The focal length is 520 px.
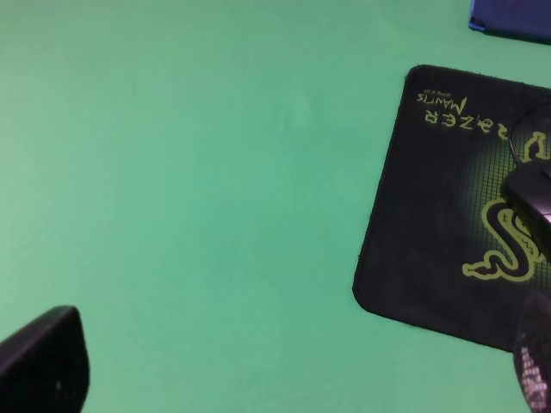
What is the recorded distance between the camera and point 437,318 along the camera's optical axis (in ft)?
1.174

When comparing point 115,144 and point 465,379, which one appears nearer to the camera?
point 465,379

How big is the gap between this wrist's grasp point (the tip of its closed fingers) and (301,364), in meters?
0.234

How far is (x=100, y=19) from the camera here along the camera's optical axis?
1.711 ft

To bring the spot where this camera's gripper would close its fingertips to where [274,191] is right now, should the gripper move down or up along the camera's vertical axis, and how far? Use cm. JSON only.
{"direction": "up", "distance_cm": 4.5}

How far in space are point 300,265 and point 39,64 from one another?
1.041 feet

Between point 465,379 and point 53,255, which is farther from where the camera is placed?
point 53,255

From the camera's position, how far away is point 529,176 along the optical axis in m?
0.412

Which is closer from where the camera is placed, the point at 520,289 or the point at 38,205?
the point at 520,289

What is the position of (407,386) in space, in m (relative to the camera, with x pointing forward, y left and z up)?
(0.338, -0.082, -0.114)

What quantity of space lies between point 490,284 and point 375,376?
0.106 meters

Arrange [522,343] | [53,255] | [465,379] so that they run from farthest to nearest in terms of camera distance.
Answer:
[53,255] > [465,379] > [522,343]

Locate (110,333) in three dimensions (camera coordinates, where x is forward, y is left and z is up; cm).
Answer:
(10.5, 3.4, -2.5)

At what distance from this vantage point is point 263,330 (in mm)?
358

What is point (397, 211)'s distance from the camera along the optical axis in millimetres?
402

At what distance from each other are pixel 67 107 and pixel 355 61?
263 millimetres

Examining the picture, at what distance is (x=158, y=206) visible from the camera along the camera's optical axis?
16.17 inches

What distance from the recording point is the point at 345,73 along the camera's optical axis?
48.1 centimetres

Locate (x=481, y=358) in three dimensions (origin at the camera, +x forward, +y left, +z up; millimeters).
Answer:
(112, -43, -32)

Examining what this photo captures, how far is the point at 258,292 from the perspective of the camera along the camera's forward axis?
37.2 centimetres

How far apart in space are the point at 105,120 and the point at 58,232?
112 mm

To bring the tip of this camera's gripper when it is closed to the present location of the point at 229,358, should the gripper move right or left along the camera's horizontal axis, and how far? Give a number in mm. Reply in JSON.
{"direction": "left", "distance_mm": 37}

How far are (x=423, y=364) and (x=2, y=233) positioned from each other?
1.055 feet

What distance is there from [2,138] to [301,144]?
0.836 ft

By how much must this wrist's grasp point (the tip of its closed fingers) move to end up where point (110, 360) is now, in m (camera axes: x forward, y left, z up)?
(-0.021, 0.036, 0.001)

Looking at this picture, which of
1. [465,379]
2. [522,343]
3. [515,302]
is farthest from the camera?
[515,302]

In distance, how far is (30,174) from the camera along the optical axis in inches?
16.90
